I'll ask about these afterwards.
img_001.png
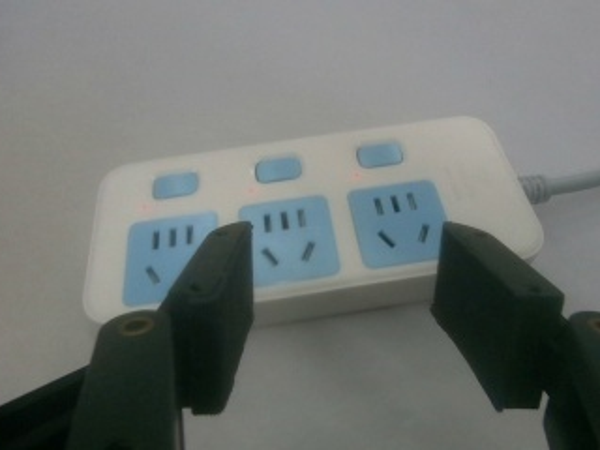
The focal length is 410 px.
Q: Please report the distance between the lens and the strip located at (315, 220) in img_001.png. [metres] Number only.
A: 0.152
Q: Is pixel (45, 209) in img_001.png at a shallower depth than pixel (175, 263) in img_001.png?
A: nope
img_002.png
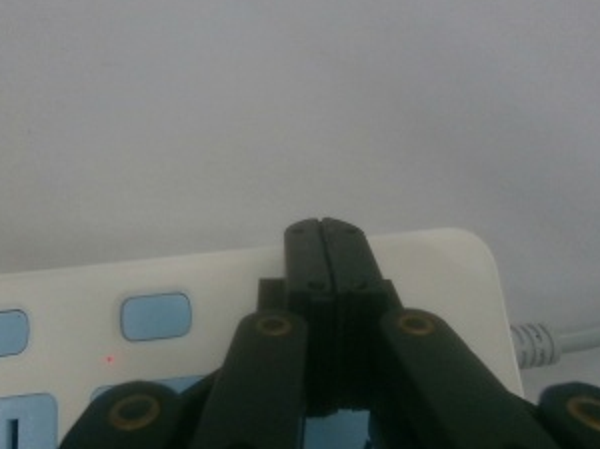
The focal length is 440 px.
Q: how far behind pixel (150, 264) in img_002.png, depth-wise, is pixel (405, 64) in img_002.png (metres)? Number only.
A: 0.051
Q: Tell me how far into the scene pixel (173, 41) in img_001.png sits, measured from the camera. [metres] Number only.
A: 0.260
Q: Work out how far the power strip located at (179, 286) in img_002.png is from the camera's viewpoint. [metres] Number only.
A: 0.113
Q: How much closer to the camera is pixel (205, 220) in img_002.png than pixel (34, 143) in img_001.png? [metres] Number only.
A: 0.076
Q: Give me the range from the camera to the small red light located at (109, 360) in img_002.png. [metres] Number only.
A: 0.108
